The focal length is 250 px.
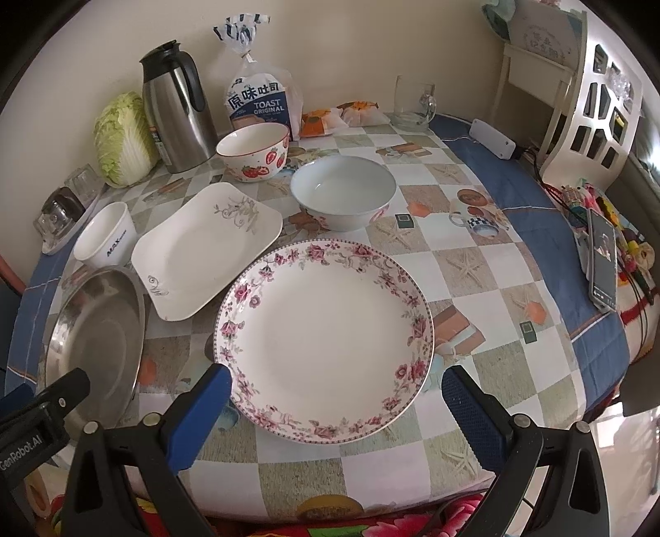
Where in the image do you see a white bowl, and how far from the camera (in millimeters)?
(342, 194), 284 millimeters

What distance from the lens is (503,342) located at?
0.210 m

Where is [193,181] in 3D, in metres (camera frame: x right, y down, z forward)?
(-0.251, -0.193, 0.369)

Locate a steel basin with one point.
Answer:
(97, 331)

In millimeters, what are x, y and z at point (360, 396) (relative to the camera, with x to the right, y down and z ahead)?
(20, 84, 188)

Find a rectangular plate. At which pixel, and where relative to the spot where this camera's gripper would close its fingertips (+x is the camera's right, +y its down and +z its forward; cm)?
(206, 248), offset (-15.5, -8.8, 14.6)

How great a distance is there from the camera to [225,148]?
325 mm

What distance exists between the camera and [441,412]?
181mm

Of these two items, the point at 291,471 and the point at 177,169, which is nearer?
the point at 291,471

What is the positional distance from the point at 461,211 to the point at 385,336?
21.7cm

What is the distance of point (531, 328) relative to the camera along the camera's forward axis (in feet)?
0.706

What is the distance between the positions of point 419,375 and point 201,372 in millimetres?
191

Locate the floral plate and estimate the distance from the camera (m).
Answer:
[324,335], 0.218 m

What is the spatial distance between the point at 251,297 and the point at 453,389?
190 mm

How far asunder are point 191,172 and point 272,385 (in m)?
0.432

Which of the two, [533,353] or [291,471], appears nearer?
[291,471]

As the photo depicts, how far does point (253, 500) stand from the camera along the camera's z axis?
5.65 inches

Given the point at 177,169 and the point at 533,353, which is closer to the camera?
the point at 533,353

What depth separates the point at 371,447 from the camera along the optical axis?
16.9cm

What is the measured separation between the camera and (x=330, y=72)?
41.1 centimetres

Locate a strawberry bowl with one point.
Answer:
[253,152]

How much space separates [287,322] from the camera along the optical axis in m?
0.224

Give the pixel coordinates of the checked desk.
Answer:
[474, 281]
